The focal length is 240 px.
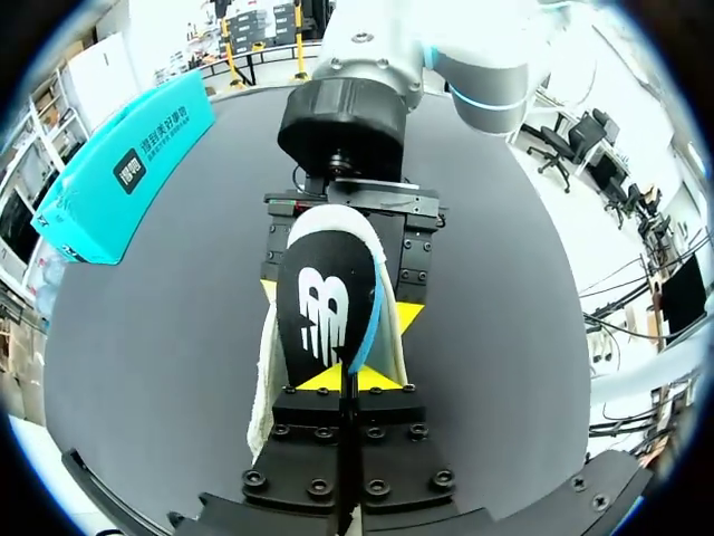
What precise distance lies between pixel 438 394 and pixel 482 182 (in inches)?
12.37

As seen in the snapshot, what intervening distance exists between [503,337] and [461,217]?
0.516 ft

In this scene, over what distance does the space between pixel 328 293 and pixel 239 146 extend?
37.8cm

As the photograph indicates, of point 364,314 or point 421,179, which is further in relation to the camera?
point 421,179

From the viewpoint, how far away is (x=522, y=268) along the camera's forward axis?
24.4 cm

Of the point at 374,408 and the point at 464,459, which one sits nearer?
the point at 374,408

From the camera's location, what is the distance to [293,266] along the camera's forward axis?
110mm

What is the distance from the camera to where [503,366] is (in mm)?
190

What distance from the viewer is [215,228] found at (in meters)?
0.251

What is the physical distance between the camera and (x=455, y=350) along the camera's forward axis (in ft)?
0.651

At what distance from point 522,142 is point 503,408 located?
3.214m

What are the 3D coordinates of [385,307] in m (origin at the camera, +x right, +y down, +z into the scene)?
(0.016, 0.017, 0.119)

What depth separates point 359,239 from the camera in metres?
0.110

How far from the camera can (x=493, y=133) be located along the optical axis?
21.5 cm

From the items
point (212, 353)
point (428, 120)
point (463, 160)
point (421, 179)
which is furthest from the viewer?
point (428, 120)

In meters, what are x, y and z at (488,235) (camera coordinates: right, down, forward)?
(0.172, -0.050, 0.264)

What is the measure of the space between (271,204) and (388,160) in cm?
9.8

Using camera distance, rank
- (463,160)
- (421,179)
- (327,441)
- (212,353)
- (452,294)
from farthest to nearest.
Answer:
(463,160) → (421,179) → (452,294) → (212,353) → (327,441)

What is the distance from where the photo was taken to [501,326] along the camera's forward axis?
209 millimetres

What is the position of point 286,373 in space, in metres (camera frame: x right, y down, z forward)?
(-0.034, 0.050, 0.108)

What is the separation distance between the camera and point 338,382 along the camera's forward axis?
0.091 meters

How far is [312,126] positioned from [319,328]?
0.301ft

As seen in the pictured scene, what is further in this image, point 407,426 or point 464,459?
point 464,459
